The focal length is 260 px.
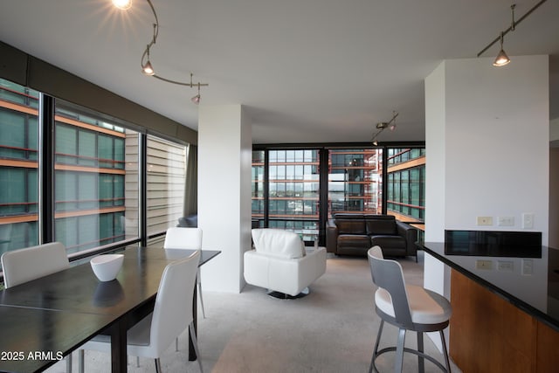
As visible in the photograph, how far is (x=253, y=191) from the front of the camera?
667cm

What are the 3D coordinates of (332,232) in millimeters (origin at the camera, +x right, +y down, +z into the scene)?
(1101, 964, 5328)

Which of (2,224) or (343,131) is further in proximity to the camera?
(343,131)

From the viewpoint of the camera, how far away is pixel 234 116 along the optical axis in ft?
11.6

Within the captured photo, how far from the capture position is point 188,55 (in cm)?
223

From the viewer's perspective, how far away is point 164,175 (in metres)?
4.61

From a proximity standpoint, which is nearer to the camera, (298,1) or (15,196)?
(298,1)

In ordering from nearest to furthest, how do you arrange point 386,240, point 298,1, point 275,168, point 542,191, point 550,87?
point 298,1, point 542,191, point 550,87, point 386,240, point 275,168

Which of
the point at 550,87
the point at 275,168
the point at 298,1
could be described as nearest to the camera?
the point at 298,1

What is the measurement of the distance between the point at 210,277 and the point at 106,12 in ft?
10.1

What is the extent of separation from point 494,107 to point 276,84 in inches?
81.2

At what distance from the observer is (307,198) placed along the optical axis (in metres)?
6.52

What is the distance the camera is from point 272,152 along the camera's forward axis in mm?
6574

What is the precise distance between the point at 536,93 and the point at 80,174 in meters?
4.66

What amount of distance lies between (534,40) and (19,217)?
4.58 m

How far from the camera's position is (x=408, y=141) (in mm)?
5957

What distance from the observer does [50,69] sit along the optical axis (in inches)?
94.3

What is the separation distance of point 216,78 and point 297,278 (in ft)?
7.93

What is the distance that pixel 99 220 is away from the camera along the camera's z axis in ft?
10.9

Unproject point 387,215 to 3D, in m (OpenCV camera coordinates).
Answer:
(2.48, 0.66, 5.87)

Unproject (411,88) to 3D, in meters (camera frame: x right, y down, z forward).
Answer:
(1.52, -1.13, 2.95)

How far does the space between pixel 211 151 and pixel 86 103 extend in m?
1.47
